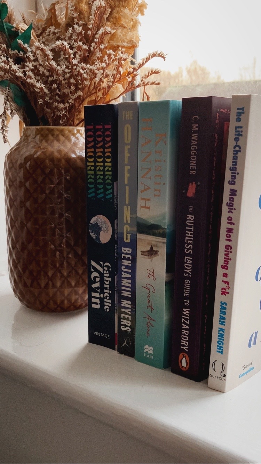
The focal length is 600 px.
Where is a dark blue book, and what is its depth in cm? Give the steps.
Pixel: (101, 221)
Opposite edges: (101, 106), (103, 345)
Size in the image = sqrt((103 - 101)**2 + (345 - 106)**2) = 239 px
Real size ~ 19.3 cm
Distance from the camera = focal length * real size / size in the image = 600 * 19.3 / 239 = 48.5 cm
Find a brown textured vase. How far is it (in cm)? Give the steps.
Pixel: (47, 218)
Opposite edges: (45, 126), (49, 310)
Size in the image = sqrt((49 - 45)**2 + (310 - 126)**2) = 184 px
Real size ~ 16.4 cm
Distance from the camera = focal length * real size / size in the image = 600 * 16.4 / 184 = 53.5 cm
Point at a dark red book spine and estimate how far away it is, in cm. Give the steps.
Pixel: (199, 231)
Opposite edges: (190, 377), (208, 96)
Size in the image = sqrt((208 - 190)**2 + (377 - 96)**2) = 282 px
Real size ~ 20.3 cm
Distance from the camera = focal length * real size / size in the image = 600 * 20.3 / 282 = 43.2 cm
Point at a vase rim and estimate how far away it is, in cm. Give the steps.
Pixel: (53, 127)
Opposite edges: (23, 127), (83, 127)
Size in the image = 83 - 23 = 60 px
Real size ~ 5.4 cm
Distance from the camera = focal length * real size / size in the image = 600 * 5.4 / 60 = 54.0 cm
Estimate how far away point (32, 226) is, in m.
0.534
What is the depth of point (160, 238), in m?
0.451
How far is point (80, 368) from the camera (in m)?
0.469
